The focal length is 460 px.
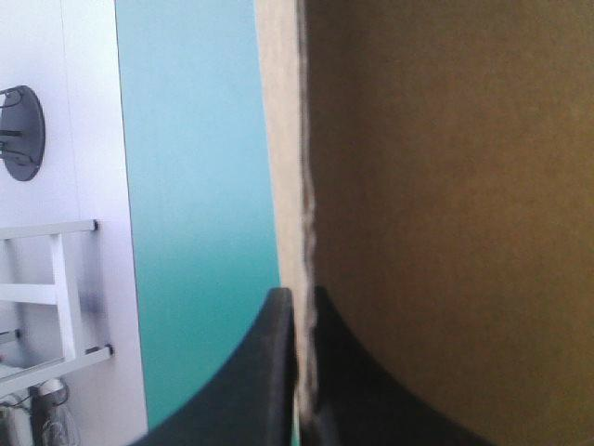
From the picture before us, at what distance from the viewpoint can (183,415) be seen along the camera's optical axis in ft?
0.217

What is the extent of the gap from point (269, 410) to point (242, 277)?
0.332 m

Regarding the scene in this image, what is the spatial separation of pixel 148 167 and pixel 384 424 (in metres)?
0.453

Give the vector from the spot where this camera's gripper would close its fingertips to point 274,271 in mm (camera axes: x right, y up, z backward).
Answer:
(-17, -26, -252)

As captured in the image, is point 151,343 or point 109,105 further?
point 109,105

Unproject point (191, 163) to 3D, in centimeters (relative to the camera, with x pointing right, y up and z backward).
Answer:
(-9.6, 3.5, -43.3)

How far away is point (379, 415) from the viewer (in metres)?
0.064

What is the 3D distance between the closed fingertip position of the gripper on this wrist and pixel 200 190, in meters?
0.323

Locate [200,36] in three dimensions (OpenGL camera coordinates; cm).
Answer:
(-8.5, 14.9, -42.1)

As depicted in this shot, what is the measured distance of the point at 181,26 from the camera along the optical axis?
43.8 centimetres

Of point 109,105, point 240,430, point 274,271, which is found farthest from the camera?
point 109,105

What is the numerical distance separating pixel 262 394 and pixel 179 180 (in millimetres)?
393

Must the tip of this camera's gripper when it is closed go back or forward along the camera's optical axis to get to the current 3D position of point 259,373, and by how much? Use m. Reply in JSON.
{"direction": "back", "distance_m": 0.042}

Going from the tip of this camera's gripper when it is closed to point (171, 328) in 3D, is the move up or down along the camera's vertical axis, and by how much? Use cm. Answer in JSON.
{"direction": "down", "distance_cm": 9.8}

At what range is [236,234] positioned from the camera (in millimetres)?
399

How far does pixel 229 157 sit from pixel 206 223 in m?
0.068

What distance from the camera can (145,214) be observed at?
0.487 meters

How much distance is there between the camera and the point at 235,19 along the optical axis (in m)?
0.392

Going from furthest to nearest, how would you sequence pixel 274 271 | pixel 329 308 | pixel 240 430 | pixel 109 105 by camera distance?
pixel 109 105 > pixel 274 271 > pixel 329 308 > pixel 240 430

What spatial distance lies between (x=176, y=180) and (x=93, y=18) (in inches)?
62.60

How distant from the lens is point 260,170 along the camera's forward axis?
37.6 cm

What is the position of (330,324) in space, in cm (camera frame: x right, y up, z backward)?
(0.8, -2.6, -9.5)

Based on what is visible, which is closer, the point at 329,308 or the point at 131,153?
the point at 329,308

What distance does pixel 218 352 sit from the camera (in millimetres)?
419

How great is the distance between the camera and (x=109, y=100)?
5.517 feet

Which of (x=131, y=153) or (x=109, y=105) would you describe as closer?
(x=131, y=153)

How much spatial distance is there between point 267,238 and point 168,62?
0.689ft
